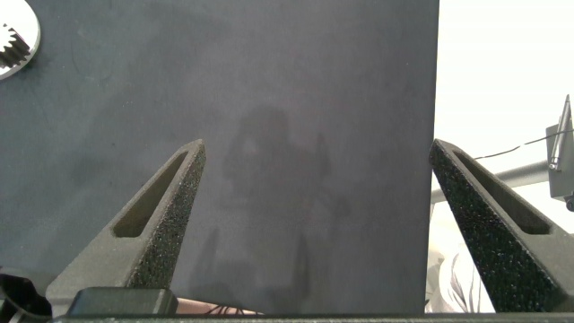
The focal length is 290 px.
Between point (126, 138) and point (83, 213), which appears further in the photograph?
point (126, 138)

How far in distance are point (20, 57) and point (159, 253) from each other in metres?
0.388

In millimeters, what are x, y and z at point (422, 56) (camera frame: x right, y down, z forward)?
(211, -170, 463)

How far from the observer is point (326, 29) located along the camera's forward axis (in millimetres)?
438

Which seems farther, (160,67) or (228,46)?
(228,46)

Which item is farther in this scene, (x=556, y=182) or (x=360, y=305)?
(x=556, y=182)

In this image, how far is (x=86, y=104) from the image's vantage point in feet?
1.105

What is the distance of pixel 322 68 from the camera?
41.7 centimetres

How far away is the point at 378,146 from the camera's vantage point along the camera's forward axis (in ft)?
1.322

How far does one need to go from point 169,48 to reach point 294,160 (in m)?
0.218

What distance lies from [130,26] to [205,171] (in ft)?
0.712

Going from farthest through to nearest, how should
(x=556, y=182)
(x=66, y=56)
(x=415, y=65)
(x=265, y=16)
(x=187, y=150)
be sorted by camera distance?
(x=556, y=182), (x=415, y=65), (x=265, y=16), (x=66, y=56), (x=187, y=150)

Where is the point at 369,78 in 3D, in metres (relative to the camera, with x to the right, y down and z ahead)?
(0.116, -0.124, 0.430)

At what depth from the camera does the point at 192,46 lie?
38.4 centimetres

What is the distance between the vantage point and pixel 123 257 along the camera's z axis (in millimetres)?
70

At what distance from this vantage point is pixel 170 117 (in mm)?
353

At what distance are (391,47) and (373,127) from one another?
5.74 inches

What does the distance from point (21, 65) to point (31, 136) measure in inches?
3.44

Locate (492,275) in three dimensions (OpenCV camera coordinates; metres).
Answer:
(0.059, 0.033, 0.084)

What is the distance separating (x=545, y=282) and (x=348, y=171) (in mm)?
318

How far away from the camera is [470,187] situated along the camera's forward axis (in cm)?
9.5

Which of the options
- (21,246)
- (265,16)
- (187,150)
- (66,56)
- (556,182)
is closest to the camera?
(187,150)

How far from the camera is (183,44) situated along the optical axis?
38.2cm
